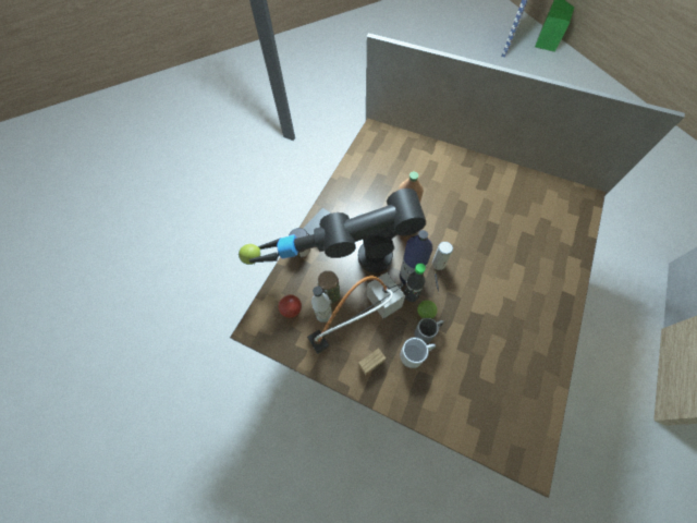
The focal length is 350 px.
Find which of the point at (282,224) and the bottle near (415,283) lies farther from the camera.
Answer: the point at (282,224)
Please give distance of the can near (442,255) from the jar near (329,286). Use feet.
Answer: approximately 1.4 feet
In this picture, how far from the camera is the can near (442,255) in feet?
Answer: approximately 4.2 feet
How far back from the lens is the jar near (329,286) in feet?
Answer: approximately 4.0 feet
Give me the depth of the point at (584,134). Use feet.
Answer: approximately 4.5 feet
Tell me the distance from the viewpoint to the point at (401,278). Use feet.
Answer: approximately 4.4 feet
